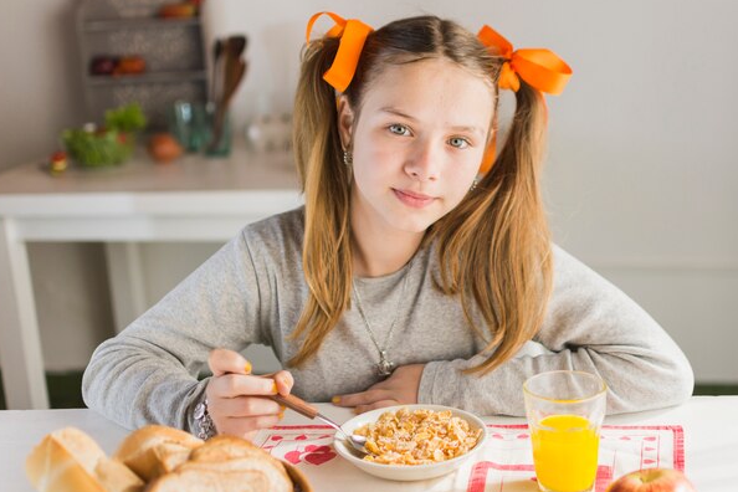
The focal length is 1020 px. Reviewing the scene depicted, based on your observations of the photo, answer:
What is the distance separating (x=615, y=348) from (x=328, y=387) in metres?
0.39

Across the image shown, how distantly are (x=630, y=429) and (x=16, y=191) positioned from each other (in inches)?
64.5

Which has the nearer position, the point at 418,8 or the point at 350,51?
the point at 350,51

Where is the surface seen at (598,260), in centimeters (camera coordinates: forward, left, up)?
(260, -59, -4)

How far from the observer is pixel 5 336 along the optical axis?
2.44 m

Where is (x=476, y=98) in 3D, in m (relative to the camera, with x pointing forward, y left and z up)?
(1.30, -0.14, 0.19)

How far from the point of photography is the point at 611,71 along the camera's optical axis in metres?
2.49

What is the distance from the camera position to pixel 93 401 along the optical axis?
1268mm

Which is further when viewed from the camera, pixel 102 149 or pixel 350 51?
pixel 102 149

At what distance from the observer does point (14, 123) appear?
287 centimetres

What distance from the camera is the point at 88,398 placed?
1.28 meters

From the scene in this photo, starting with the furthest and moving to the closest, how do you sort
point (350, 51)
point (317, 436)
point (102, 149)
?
point (102, 149)
point (350, 51)
point (317, 436)

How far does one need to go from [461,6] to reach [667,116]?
0.57 metres

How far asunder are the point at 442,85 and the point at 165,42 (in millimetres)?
1629

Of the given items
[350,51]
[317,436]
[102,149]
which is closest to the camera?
[317,436]

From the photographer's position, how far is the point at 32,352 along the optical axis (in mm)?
2453

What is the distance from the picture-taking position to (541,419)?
0.98m

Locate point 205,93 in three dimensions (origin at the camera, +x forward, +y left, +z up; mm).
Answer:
(2749, 439, 409)

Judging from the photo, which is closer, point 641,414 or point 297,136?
point 641,414

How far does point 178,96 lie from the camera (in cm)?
276

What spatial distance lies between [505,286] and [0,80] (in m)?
1.98

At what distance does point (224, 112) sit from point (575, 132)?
0.88 meters

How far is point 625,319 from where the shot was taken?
4.28 feet
